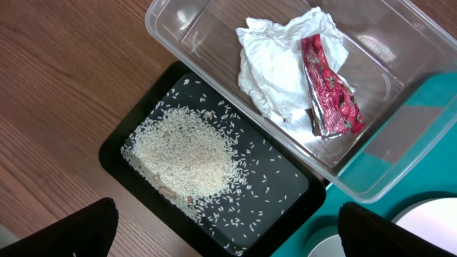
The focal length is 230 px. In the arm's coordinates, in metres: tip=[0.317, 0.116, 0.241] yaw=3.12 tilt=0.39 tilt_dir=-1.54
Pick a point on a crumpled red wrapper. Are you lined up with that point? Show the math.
Crumpled red wrapper: pixel (330, 90)
Where the gripper would land: (232, 141)
Offset right in the picture ~ 0.121 m
Offset up in the picture ~ 0.071 m
Picture right, in the arm's axes = (cos(yaw), sin(yaw)) = (cos(3.12), sin(3.12)) = (-1.000, 0.022)
Picture up, in the arm's axes = (-sin(yaw), cos(yaw)) = (-0.022, -1.000)
Move = offset right * picture right + offset up * picture up = 0.121 * (-1.000, 0.022) + 0.071 * (-0.022, -1.000) = (-0.123, -0.068) m
Target = tip + move = (0.317, 0.116) + (-0.123, -0.068) = (0.194, 0.048) m
Distance to move = sqrt((-0.123)**2 + (-0.068)**2) = 0.141 m
Lined up (within 0.02 m)? 0.141 >= 0.02, so no
